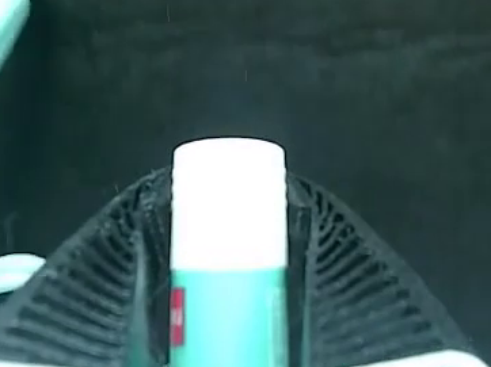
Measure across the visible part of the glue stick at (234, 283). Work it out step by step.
Actual size ≈ 2.1 cm
Edge pixels: (171, 283), (286, 283)
Apparent size = 286 − 171 = 115 px
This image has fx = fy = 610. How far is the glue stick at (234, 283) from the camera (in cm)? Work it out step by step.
Distance from the camera = focal length × actual size / apparent size = 610 × 2.1 / 115 = 11.1 cm
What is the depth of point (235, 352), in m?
0.102
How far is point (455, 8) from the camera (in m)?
0.234
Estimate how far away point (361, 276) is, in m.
0.098
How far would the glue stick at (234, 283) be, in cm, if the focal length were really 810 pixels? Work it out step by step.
Distance from the camera = focal length × actual size / apparent size = 810 × 2.1 / 115 = 14.8 cm
